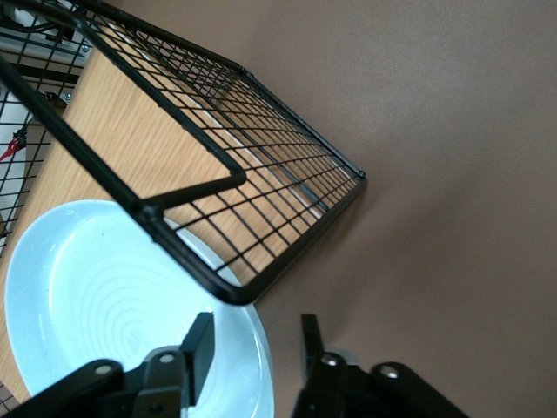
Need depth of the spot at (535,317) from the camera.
27.4 centimetres
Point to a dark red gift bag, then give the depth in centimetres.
not in view
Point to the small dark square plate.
not found
